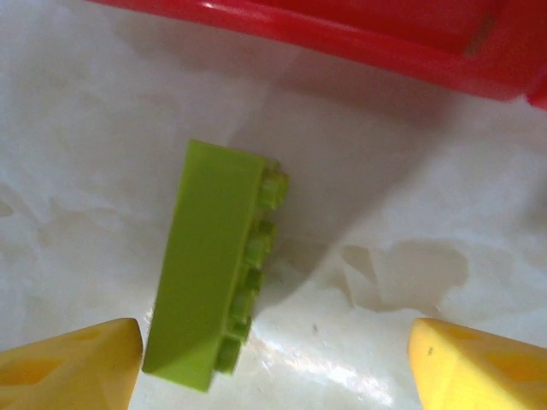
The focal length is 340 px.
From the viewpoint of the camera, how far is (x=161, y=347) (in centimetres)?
8.8

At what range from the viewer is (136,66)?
0.368 ft

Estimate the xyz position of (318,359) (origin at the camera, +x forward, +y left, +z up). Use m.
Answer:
(0.115, -0.015, -0.052)

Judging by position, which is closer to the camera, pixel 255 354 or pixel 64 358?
pixel 64 358

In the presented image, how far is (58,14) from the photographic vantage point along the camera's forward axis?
11.4cm

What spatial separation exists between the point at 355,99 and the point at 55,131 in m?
0.10

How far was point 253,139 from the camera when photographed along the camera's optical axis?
110 millimetres

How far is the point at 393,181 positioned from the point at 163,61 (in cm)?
8.5

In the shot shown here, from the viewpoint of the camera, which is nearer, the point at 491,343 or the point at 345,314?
the point at 491,343

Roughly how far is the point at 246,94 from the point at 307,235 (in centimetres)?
5.0

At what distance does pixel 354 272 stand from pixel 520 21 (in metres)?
0.08

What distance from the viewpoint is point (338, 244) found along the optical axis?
0.360 ft

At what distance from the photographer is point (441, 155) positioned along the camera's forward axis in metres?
0.10

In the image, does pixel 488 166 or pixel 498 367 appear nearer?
pixel 498 367

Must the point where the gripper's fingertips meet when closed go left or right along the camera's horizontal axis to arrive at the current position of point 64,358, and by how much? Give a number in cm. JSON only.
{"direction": "left", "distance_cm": 4.4}

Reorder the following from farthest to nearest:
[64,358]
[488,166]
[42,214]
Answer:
[42,214]
[488,166]
[64,358]

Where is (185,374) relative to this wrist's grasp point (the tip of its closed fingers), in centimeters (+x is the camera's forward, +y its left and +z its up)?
(-0.6, 2.4, -0.8)

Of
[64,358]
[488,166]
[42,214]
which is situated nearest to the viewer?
[64,358]

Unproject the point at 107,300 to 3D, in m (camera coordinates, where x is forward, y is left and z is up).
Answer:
(0.124, 0.062, -0.034)

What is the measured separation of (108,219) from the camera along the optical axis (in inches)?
4.74

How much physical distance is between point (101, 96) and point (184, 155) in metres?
0.04

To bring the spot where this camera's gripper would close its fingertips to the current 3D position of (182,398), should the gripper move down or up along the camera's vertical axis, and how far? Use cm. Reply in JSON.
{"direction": "down", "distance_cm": 3.6}

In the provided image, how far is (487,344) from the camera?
7.4 cm

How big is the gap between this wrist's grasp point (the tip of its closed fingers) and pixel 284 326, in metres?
0.02

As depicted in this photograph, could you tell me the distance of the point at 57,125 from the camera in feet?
0.39

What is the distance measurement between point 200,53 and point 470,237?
10.4cm

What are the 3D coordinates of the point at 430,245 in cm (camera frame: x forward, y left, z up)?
(10.6, -5.0, -1.2)
